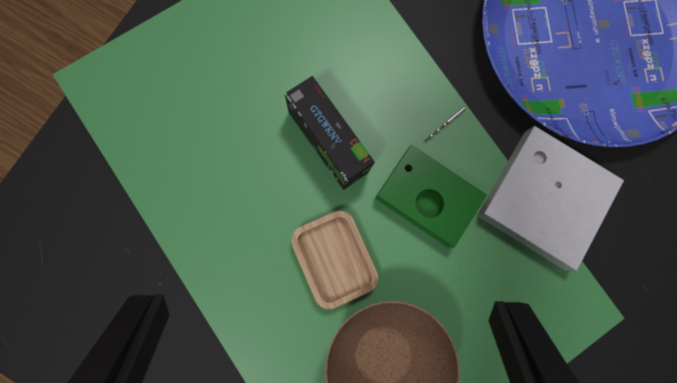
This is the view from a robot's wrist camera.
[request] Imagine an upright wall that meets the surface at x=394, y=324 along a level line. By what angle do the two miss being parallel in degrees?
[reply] 37
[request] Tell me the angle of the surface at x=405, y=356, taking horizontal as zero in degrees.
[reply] 0
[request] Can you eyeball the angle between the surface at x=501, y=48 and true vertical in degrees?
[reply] 66
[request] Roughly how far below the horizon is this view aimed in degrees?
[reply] 81
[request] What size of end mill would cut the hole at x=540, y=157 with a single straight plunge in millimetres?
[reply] 12
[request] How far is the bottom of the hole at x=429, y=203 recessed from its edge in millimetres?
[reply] 14
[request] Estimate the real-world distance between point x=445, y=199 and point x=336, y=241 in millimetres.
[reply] 98
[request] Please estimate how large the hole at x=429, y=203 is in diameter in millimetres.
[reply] 24
